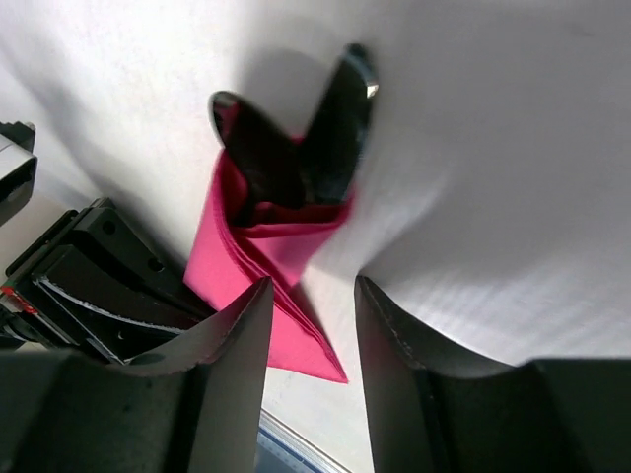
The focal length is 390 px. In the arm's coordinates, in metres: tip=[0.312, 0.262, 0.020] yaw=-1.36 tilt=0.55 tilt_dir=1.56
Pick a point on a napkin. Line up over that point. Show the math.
Napkin: at (258, 264)
Where the gripper would land: (332, 262)
Offset right in the image ≈ -0.025 m
Offset up in the image ≈ 0.000 m
Image right, in the arm's axes = (cos(yaw), sin(yaw)) = (cos(-1.36), sin(-1.36)) = (0.209, -0.978)
Image up, in the arm's axes = (-sin(yaw), cos(yaw)) = (0.978, 0.209)
Move = offset right × image right + offset up × image up = -0.025 × (0.209, -0.978) + 0.000 × (0.978, 0.209) = (-0.005, 0.024) m
New position = tip + move = (0.312, 0.262) + (-0.005, 0.024) = (0.307, 0.286) m
Length of the move = √((-0.005)² + 0.024²) = 0.025 m
Lined up before moving (within 0.02 m)? 0.025 ≥ 0.02, so no
